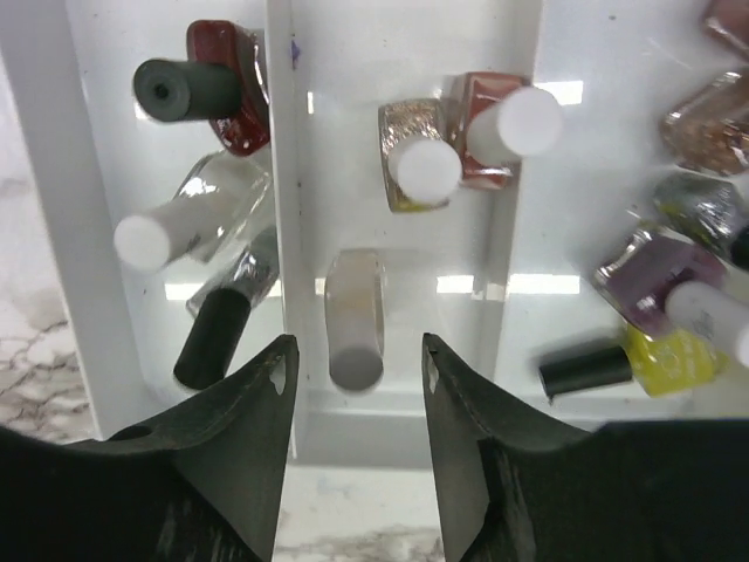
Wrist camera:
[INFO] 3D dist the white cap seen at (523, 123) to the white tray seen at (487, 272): 9.5 cm
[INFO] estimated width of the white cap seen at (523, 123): 1.4 cm
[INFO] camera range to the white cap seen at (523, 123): 10.4 cm
